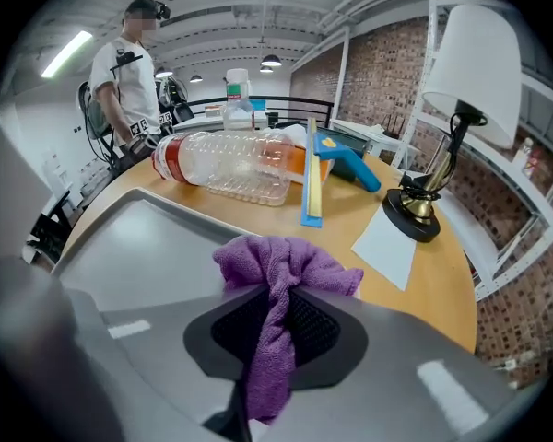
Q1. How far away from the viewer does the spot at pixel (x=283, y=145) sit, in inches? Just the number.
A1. 7.1

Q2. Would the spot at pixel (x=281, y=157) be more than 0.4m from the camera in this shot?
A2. no

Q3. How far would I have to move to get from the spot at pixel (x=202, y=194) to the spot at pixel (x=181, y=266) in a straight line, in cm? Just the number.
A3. 15.0

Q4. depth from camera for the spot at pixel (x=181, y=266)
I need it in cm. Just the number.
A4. 13.5

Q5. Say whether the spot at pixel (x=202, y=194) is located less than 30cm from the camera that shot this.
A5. yes

